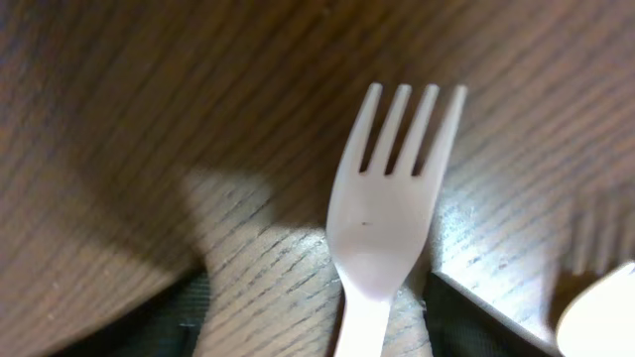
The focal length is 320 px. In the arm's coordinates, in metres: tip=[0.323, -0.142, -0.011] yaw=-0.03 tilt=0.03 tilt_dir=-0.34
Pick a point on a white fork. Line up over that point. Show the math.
White fork: pixel (382, 203)
Where the gripper would land: (313, 288)
Offset right in the image ~ 0.017 m
Offset up in the image ~ 0.031 m
Image right, in the arm's axes = (cos(yaw), sin(yaw)) = (cos(-0.03), sin(-0.03)) = (1.000, -0.030)
Image up, in the arm's axes = (-sin(yaw), cos(yaw)) = (0.030, 1.000)
Move = offset right * image right + offset up * image up = 0.017 * (1.000, -0.030) + 0.031 * (0.030, 1.000) = (0.018, 0.030) m
Goal = tip + move = (0.323, -0.142) + (0.018, 0.030) = (0.341, -0.112) m
Distance to move = sqrt(0.018**2 + 0.030**2) = 0.035 m
Lined up to begin with (within 0.02 m)? 0.035 >= 0.02, so no
